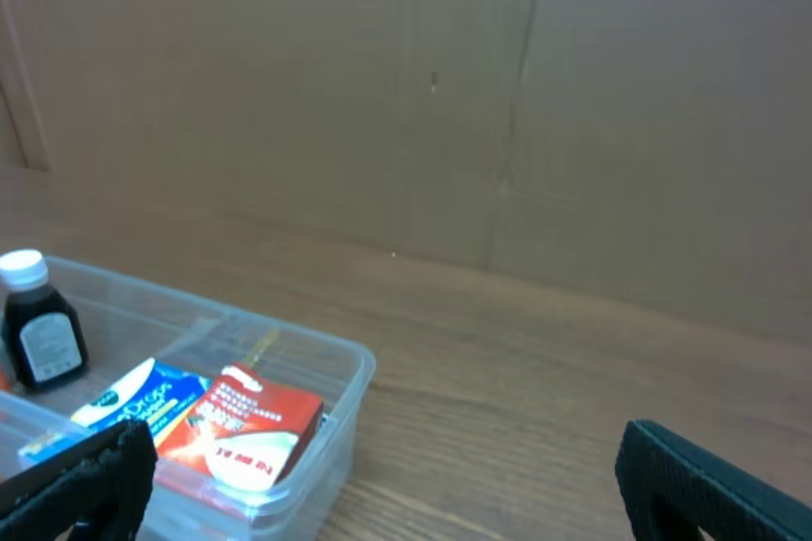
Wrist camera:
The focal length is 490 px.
**The white cap at 20,265 - right of the hand or not?**
no

**Right or left: which way to slide the gripper toward the container at 145,320?**
left

